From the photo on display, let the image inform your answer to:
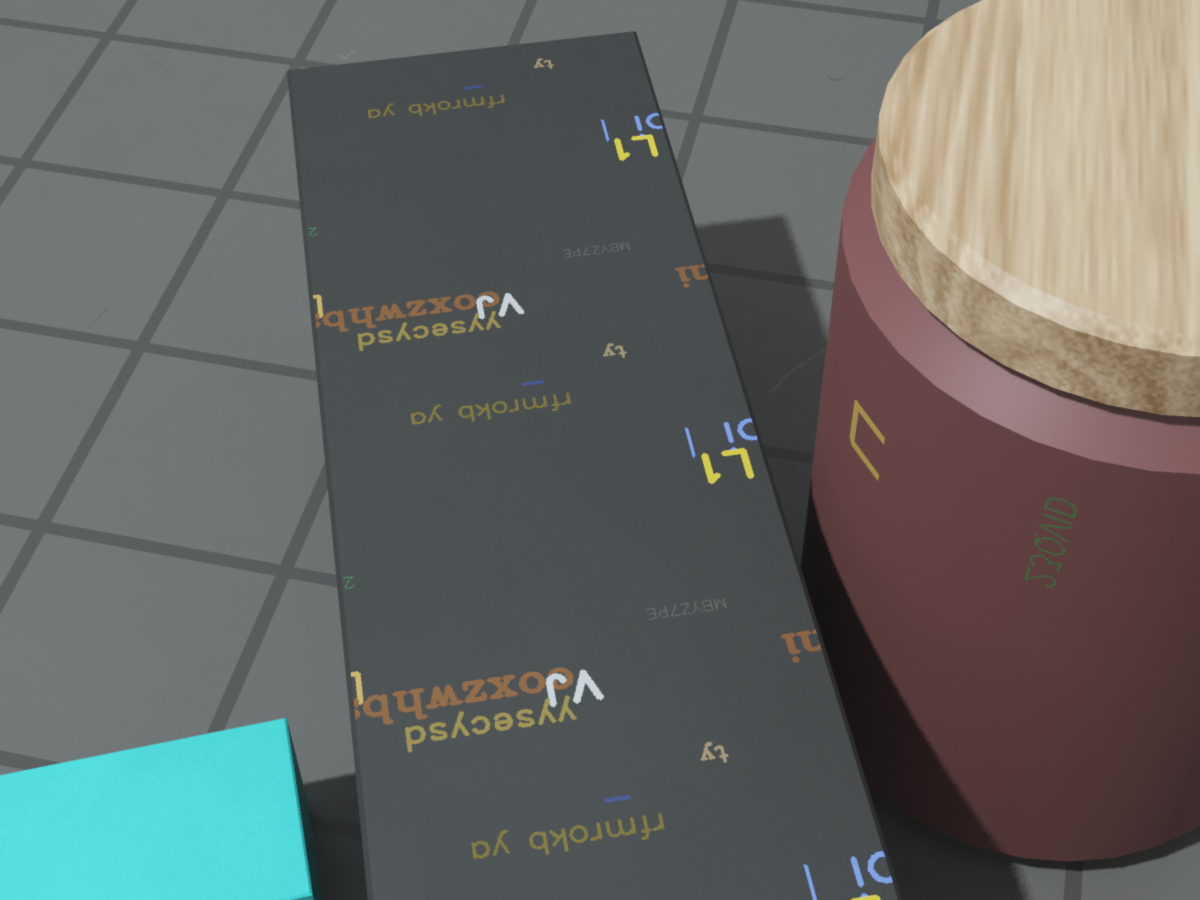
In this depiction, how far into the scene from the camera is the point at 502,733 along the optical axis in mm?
259

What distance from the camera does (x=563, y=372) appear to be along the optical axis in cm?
30.5

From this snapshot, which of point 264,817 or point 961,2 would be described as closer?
point 264,817

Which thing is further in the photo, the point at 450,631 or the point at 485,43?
the point at 485,43

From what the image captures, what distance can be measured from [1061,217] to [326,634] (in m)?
0.174

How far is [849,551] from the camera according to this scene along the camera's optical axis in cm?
29.4

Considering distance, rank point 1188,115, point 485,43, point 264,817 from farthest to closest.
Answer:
1. point 485,43
2. point 264,817
3. point 1188,115

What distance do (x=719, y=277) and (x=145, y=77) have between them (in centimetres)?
16.2

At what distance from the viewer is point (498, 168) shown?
1.112 ft

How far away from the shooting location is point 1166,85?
260 millimetres

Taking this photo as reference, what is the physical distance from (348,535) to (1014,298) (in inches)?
4.25

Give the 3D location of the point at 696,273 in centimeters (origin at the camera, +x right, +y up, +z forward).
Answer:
(1.7, 3.1, 32.0)

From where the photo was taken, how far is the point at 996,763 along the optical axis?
299 mm

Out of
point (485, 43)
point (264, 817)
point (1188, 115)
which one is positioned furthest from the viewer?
point (485, 43)

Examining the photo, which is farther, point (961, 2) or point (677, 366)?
point (961, 2)

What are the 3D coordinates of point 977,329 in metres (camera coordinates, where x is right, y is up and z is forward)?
(0.050, 0.016, 0.243)

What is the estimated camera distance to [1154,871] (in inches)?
12.67

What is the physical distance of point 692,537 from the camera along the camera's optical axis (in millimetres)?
282

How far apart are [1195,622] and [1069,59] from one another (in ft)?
0.272

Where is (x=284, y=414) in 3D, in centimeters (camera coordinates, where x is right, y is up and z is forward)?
(-6.8, 0.8, 39.5)

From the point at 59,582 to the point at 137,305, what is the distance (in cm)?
7.8

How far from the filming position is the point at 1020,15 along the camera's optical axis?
272 millimetres

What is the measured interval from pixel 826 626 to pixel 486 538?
67 millimetres
